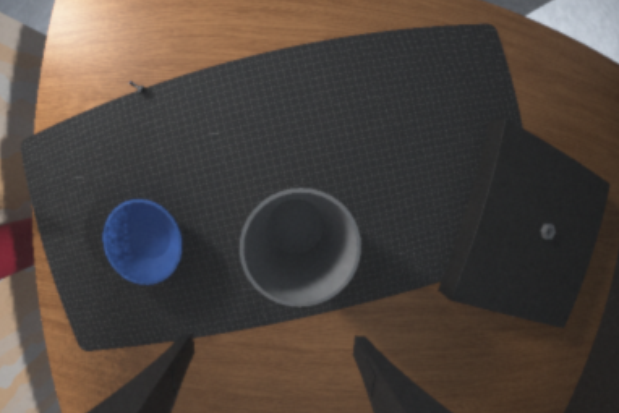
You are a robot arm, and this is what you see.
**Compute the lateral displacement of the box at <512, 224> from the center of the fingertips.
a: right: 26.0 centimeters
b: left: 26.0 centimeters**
a

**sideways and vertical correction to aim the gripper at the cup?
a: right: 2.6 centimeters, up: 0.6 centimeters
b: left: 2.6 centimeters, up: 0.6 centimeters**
a

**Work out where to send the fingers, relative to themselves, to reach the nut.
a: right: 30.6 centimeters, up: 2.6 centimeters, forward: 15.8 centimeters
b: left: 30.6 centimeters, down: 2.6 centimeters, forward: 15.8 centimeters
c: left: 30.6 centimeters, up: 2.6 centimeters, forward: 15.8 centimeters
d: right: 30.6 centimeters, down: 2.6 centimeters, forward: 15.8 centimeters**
a

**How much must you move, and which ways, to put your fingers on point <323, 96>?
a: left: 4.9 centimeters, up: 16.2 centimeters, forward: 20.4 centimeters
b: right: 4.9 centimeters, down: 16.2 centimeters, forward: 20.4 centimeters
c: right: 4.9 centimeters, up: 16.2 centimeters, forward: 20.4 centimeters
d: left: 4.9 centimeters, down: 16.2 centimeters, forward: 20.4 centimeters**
c

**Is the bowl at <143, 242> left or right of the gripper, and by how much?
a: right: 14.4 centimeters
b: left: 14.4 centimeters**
b

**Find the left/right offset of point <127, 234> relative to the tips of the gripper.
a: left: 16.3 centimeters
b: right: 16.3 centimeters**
a

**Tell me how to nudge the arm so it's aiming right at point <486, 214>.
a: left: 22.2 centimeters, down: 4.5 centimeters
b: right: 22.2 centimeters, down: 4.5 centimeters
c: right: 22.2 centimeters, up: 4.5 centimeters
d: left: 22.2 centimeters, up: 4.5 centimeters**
c

